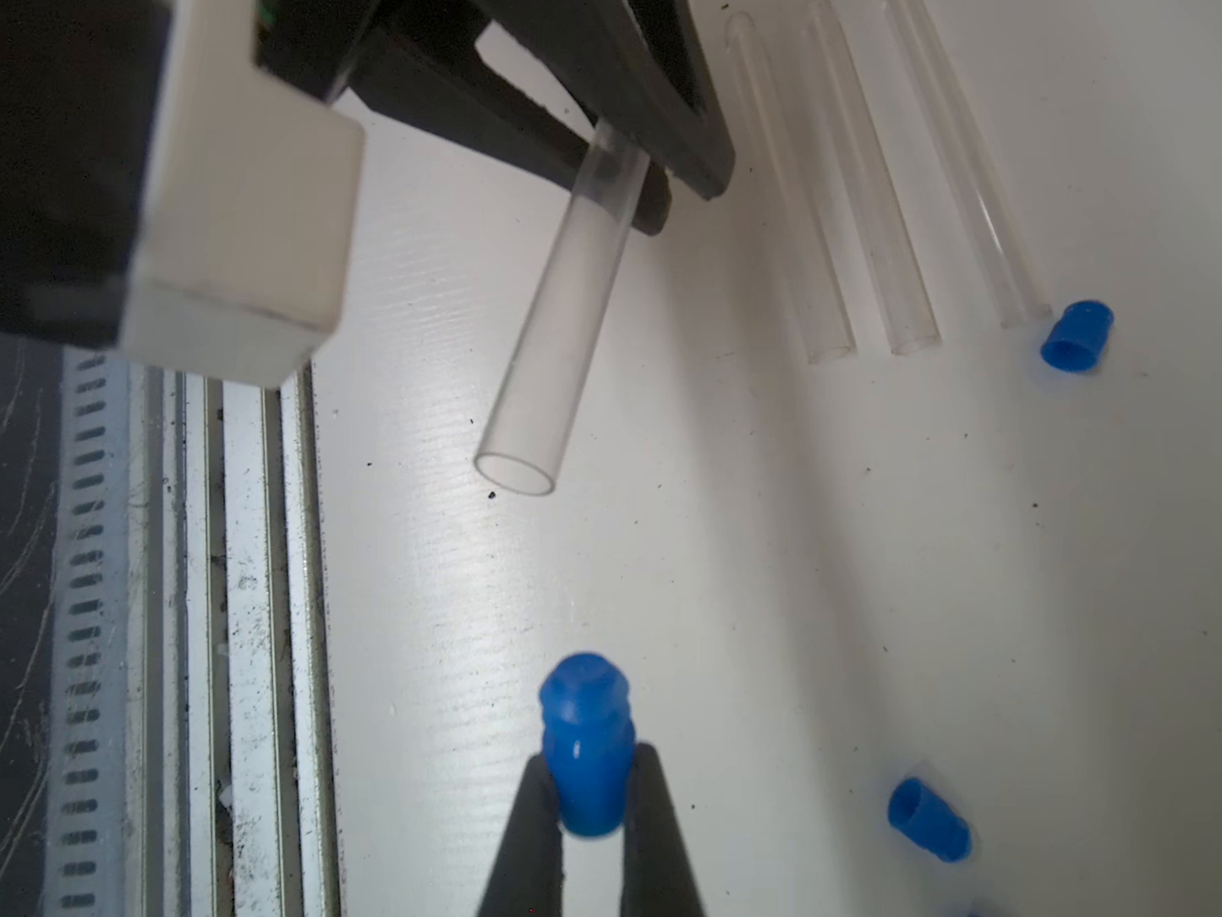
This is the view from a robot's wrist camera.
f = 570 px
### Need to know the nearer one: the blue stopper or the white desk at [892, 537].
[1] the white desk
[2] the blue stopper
[2]

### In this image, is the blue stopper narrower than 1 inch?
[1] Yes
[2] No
[1]

